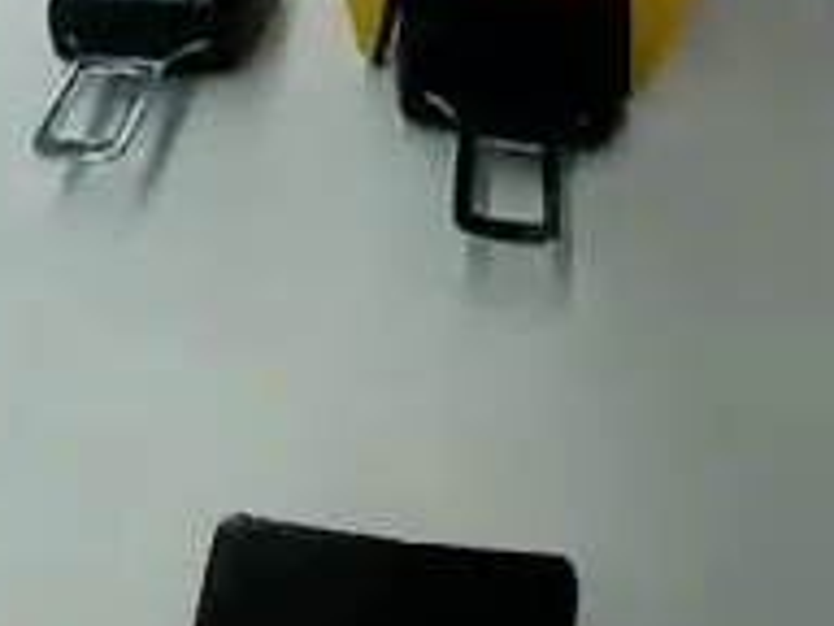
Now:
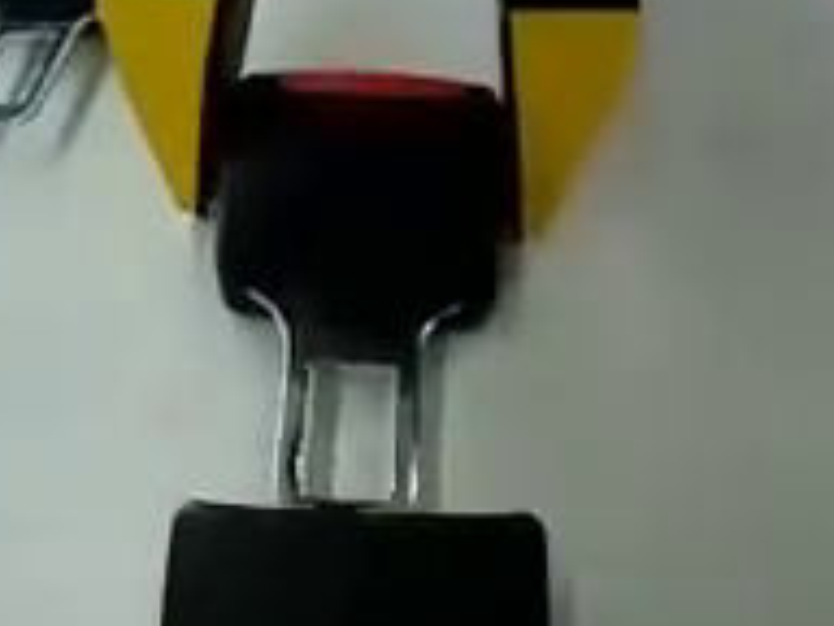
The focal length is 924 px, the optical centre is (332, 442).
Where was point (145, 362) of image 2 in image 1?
[233, 401]
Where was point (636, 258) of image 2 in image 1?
[698, 308]
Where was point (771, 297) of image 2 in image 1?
[822, 346]
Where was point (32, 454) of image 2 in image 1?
[120, 489]
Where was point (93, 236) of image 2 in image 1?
[173, 274]
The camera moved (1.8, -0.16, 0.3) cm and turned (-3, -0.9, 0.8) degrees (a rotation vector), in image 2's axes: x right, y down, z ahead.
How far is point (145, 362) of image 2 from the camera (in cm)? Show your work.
Same point in image 1: (233, 401)
Lens distortion: small
Corrected for the turn = (233, 401) rotated by (3, 0.9, -0.8) degrees = (246, 354)
Parallax in x = 246 - 145 = 101 px
Pixels from centre = 246 - 332 = -86 px
Depth = (focal length × move right - pixels from centre × move ahead) / parallax = (924 × 1.8 - (-86) × 0.3) / 101 = (1663.2 - (-25.8)) / 101 = 1689 / 101 = 16.7 cm
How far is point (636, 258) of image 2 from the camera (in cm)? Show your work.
Same point in image 1: (698, 308)
Lens distortion: too large to triangulate
Estimated depth ≈ 17.4 cm
